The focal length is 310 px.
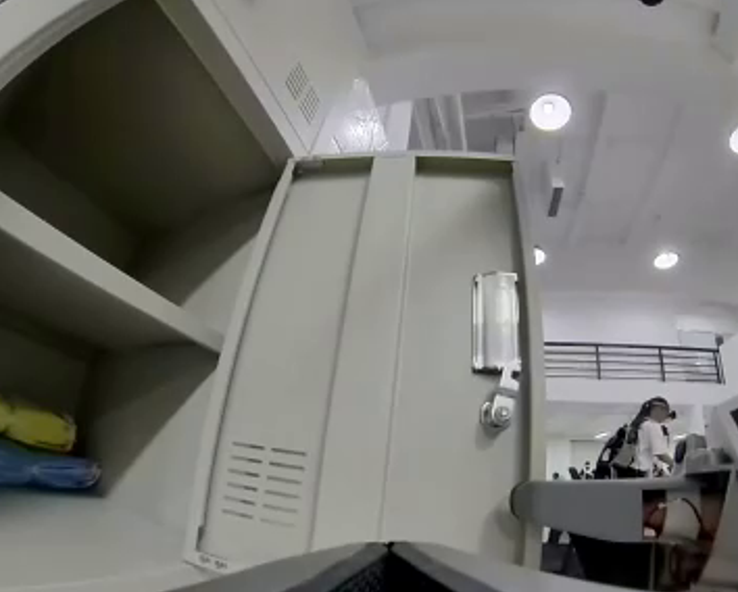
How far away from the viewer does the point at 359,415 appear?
0.717 ft

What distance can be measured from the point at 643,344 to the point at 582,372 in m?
1.423

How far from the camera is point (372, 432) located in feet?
0.691

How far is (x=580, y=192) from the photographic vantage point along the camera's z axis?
14.909 feet

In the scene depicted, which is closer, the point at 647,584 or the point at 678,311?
the point at 647,584

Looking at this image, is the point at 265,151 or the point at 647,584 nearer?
the point at 647,584

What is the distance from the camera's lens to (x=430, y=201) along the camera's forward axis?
1.054 feet

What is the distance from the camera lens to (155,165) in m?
0.397

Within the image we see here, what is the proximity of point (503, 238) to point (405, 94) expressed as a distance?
1.497 metres

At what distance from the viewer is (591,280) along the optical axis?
5.682m

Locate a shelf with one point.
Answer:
(63, 263)

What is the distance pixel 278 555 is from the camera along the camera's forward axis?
0.173 metres

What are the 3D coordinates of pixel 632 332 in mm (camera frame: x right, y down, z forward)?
(5319, 439, 5203)

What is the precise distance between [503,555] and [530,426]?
0.308ft

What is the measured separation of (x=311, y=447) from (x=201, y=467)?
0.310ft

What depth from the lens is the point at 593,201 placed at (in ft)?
15.054

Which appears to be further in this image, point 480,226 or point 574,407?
point 574,407

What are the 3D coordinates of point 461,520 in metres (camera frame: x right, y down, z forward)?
(0.063, 0.149, 0.170)
